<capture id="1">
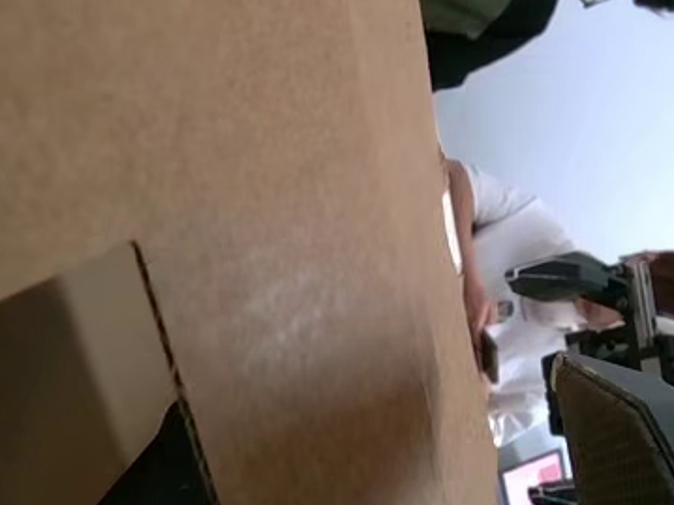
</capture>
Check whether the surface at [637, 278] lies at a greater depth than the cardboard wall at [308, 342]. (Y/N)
Y

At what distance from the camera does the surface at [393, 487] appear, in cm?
It's roughly 8.5 cm from the lens.

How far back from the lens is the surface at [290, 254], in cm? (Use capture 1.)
That's 7.1 cm.

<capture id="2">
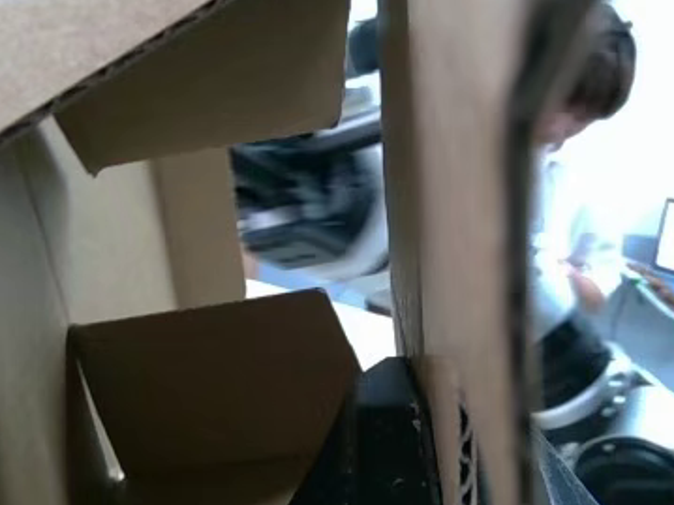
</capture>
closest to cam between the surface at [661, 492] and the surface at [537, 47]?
The surface at [537, 47], it seems.

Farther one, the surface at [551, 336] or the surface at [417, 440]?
The surface at [551, 336] lies farther out.

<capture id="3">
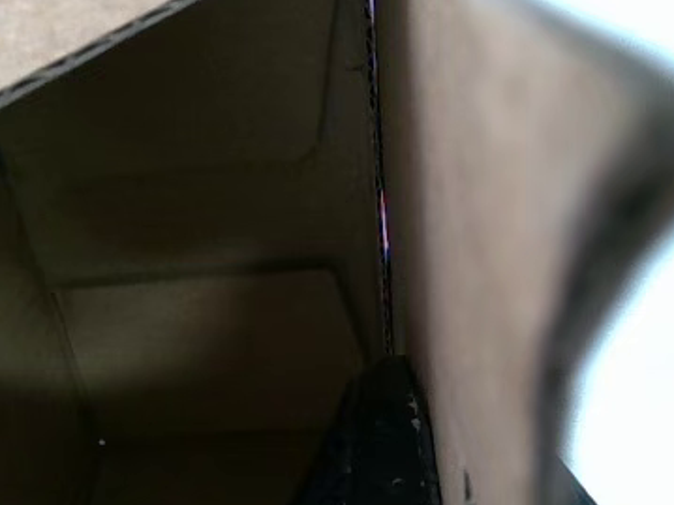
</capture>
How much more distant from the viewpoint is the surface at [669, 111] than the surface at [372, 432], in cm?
Approximately 5.0 cm.

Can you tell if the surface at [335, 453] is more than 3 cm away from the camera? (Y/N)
Y

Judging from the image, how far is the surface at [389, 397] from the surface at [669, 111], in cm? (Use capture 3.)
Roughly 7.6 cm in a straight line.

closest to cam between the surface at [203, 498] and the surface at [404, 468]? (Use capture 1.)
Going with the surface at [203, 498].

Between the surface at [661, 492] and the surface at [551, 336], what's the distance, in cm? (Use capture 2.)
Roughly 9.7 cm in a straight line.

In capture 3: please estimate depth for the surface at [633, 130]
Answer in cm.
Around 10.2 cm.

